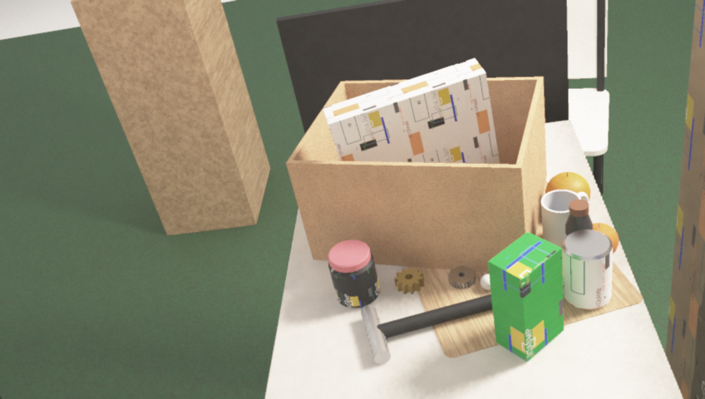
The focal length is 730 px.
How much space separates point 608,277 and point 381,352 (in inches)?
14.48

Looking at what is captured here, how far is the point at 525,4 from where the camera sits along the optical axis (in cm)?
155.7

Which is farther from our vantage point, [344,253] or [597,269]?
[344,253]

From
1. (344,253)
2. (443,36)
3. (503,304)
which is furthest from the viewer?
(443,36)

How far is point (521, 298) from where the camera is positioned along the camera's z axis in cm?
102.3

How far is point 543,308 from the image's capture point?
1.067m

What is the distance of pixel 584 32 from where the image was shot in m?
2.545

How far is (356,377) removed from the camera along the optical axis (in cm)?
113.4

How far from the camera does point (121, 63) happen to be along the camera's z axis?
9.023ft

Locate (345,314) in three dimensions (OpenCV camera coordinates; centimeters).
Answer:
(-1.2, 19.7, 125.3)

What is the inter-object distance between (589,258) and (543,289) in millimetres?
103

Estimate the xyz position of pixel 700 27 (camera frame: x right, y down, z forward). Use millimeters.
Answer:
(696, -344, 1466)

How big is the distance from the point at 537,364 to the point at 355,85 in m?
0.667

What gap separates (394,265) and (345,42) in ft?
1.837

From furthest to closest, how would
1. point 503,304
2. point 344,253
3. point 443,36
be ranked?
point 443,36, point 344,253, point 503,304

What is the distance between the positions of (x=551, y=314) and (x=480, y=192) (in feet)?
0.727

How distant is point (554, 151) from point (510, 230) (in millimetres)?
404

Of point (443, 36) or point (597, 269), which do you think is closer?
point (597, 269)

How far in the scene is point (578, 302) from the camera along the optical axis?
1.152 meters

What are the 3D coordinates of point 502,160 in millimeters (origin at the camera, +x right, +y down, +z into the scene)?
(301, -79, 1471)

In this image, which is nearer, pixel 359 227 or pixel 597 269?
pixel 597 269

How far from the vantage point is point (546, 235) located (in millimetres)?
1275

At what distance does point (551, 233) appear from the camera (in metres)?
1.262
